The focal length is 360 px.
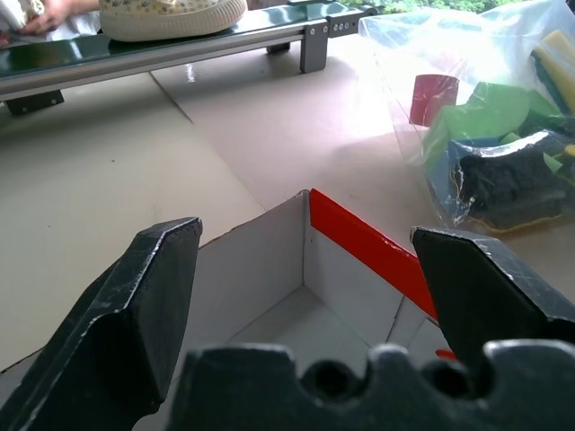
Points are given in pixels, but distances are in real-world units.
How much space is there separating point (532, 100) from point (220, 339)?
302mm

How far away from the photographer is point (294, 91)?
466 millimetres

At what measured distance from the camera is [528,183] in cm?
27.3

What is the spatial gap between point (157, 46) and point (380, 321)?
38.1 centimetres

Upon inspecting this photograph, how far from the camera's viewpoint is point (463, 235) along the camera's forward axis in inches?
3.13

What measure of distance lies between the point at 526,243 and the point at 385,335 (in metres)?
0.154

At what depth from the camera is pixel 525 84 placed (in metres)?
0.294

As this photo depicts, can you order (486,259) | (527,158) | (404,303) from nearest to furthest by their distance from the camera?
(486,259) → (404,303) → (527,158)

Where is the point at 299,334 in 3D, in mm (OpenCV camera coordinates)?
(10, 75, 224)

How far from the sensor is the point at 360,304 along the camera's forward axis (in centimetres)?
20.8

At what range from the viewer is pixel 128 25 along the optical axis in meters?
0.379

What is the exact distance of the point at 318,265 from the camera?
8.90 inches

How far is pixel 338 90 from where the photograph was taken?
0.474 meters

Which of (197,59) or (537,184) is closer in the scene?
(537,184)

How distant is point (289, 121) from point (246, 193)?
0.446 feet

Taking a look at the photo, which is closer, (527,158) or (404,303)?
(404,303)

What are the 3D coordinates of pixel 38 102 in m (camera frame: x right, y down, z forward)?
(-0.285, -0.132, 0.408)

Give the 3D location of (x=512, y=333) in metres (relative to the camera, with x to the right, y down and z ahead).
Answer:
(0.041, 0.021, 0.063)

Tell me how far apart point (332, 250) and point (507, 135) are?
0.190m

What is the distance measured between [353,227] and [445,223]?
13.9 centimetres

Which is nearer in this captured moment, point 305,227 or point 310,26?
point 305,227

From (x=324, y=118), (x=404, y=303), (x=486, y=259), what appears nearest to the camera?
(x=486, y=259)

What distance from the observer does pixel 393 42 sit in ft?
1.089
